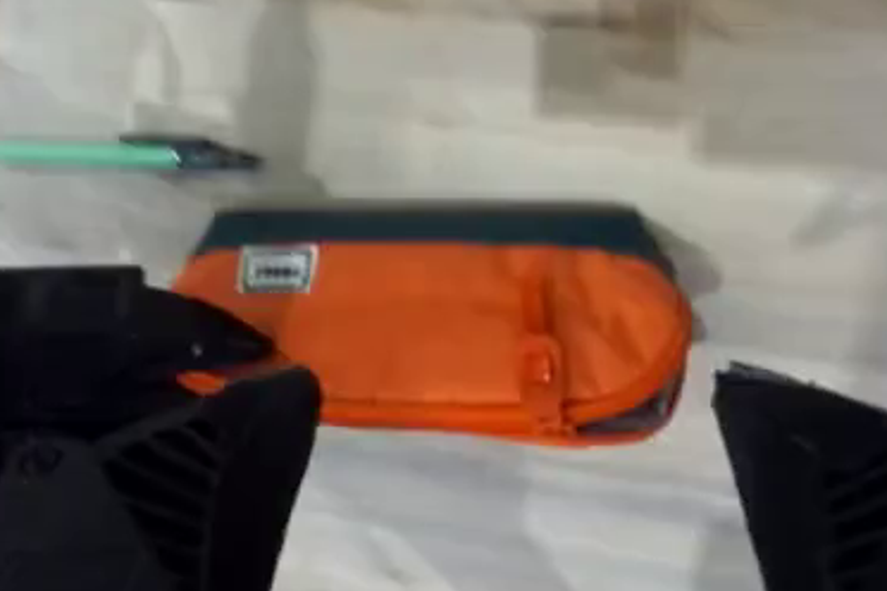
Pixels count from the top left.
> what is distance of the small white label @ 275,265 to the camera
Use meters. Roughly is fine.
I'd say 0.38 m.
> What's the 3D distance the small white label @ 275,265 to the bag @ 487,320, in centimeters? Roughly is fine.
Around 10 cm, point to point.
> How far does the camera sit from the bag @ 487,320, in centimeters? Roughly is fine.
It's 34 cm away.
